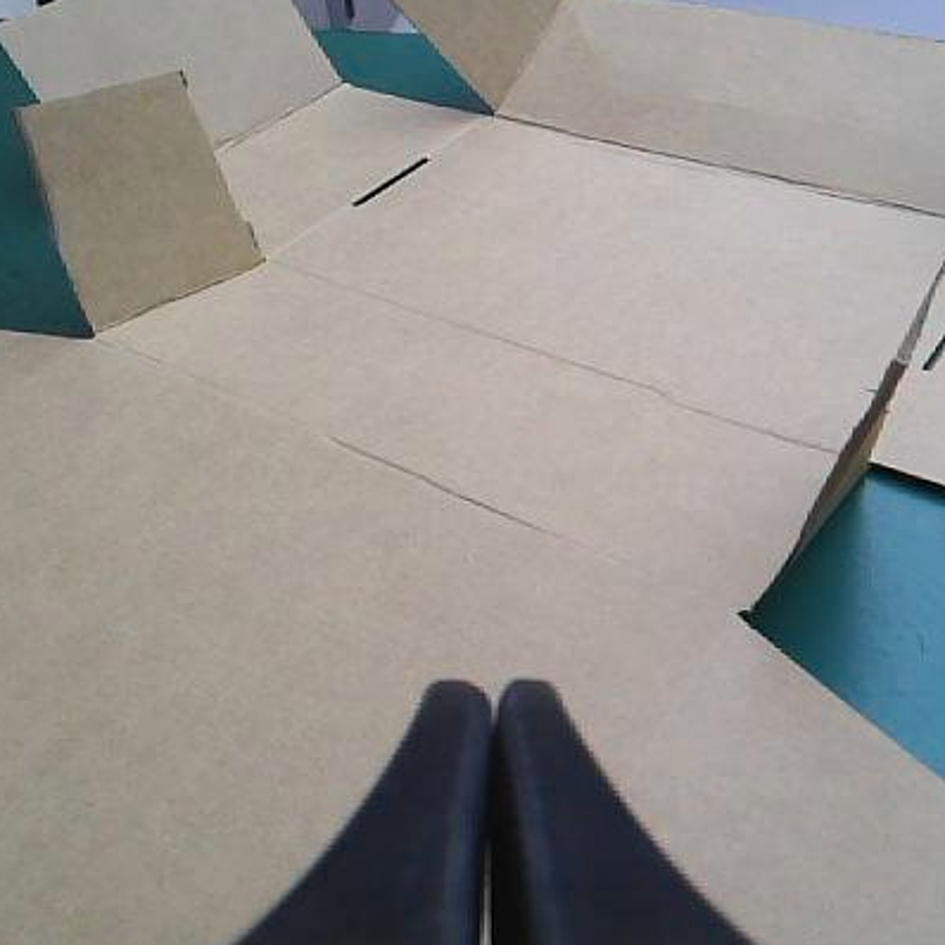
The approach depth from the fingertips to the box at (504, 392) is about 31.9 centimeters.
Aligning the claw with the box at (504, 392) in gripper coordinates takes 0.8 centimeters right and 6.1 centimeters down.
